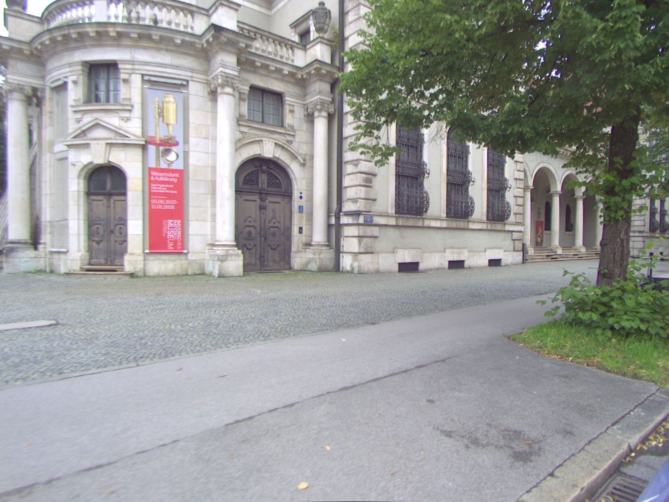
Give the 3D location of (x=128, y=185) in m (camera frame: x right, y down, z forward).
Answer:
(-6.22, -1.91, 12.89)

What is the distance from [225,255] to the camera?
1287 centimetres

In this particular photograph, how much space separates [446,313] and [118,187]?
1144cm

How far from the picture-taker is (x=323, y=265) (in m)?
15.1

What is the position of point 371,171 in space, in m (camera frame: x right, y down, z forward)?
(1.35, -2.70, 14.66)

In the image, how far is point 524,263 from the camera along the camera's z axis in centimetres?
2081

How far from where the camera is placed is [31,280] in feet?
39.4

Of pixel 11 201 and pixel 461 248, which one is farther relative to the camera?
pixel 461 248

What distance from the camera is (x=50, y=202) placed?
46.1 feet

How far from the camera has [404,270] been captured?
1565cm

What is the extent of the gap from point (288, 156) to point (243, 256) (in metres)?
3.88

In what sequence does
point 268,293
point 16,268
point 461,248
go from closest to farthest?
1. point 268,293
2. point 16,268
3. point 461,248

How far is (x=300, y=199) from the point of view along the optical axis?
15740mm

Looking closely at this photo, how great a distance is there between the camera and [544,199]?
3280 centimetres

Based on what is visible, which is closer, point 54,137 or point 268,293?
point 268,293

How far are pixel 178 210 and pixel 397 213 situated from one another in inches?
296

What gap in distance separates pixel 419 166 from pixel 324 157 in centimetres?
392

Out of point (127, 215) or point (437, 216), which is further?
point (437, 216)

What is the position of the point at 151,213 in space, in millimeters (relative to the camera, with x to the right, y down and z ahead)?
(-5576, -1106, 12947)

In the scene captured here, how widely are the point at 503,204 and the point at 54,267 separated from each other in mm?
18518

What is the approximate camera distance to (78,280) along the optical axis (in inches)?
482

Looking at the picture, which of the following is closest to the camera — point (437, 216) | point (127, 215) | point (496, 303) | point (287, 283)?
point (496, 303)

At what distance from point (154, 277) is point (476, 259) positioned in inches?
523
